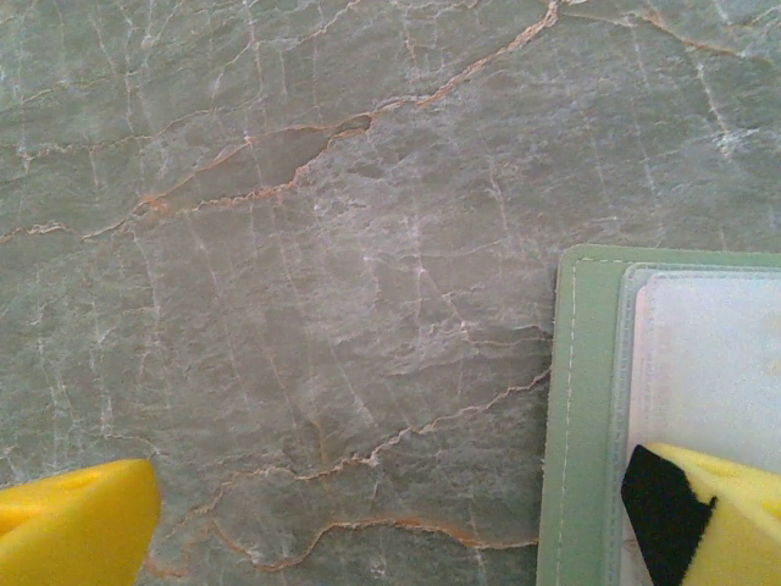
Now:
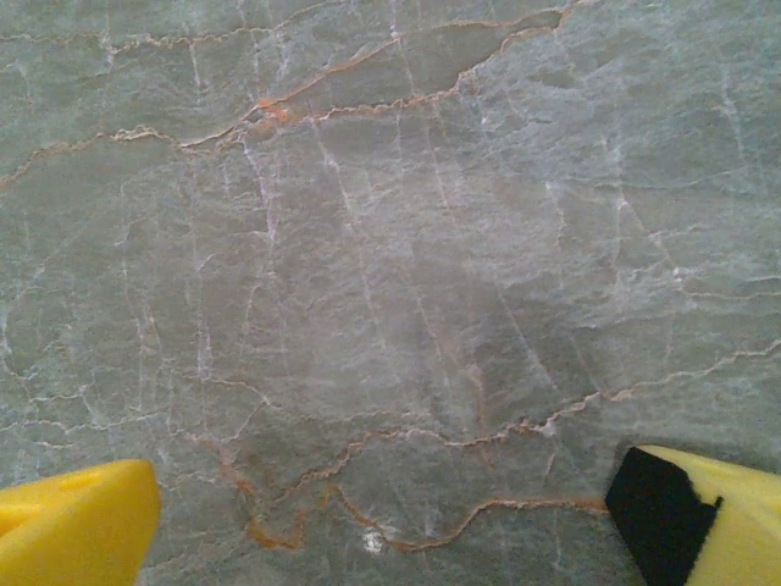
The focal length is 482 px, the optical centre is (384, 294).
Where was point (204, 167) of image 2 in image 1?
[102, 255]
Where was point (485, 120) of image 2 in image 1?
[316, 206]
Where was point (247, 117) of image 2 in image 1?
[135, 211]
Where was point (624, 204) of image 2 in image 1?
[422, 271]
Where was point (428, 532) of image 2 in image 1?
[285, 554]
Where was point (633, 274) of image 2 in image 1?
[431, 328]
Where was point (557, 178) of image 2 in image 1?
[372, 252]
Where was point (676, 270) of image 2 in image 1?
[463, 323]
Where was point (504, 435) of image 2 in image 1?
[340, 467]
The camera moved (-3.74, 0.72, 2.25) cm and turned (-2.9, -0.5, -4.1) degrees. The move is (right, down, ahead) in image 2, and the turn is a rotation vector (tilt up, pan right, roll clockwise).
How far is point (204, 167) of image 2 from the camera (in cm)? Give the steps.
Match in image 1: (102, 255)
Lens distortion: small
Corrected for the turn = (102, 255) rotated by (2.9, 0.5, 4.1) degrees = (110, 211)
Parallax in x = 110 - 204 = -94 px
Pixels from centre = 110 - 384 = -274 px
Depth = (focal length · move right - pixels from centre · move ahead) / parallax = (482 · (-3.74) - (-274) · 2.25) / (-94) = (-1802.68 - (-616.5)) / (-94) = -1186.18 / (-94) = 12.6 cm
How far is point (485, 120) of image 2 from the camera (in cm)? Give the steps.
Match in image 1: (316, 206)
Lens distortion: small
Corrected for the turn = (316, 206) rotated by (2.9, 0.5, 4.1) degrees = (327, 176)
Parallax in x = 327 - 485 = -158 px
Pixels from centre = 327 - 384 = -57 px
Depth = (focal length · move right - pixels from centre · move ahead) / parallax = (482 · (-3.74) - (-57) · 2.25) / (-158) = (-1802.68 - (-128.25)) / (-158) = -1674.43 / (-158) = 10.6 cm
